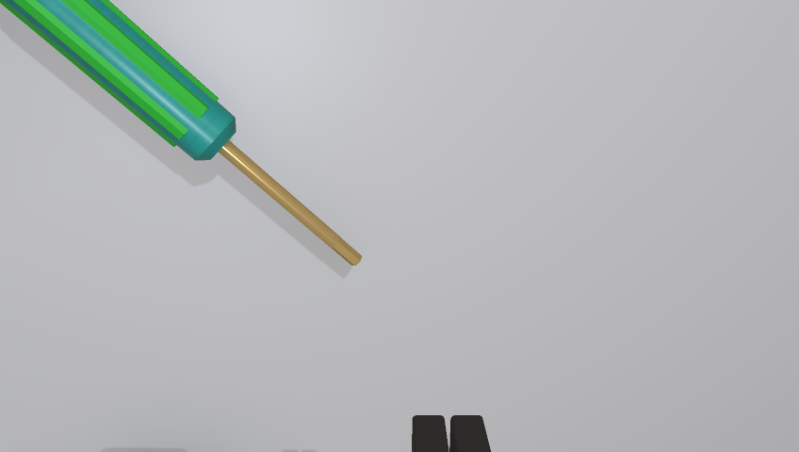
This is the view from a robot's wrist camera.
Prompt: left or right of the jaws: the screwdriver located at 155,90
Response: left

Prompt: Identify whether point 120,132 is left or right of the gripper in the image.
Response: left

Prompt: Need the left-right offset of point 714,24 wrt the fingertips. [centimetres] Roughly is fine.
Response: right: 10 centimetres

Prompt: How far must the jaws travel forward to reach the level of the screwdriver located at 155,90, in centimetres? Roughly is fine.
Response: around 7 centimetres

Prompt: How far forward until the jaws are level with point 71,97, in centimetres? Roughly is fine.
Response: around 9 centimetres

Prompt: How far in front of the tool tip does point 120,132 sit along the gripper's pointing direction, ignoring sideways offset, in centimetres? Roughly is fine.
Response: around 9 centimetres

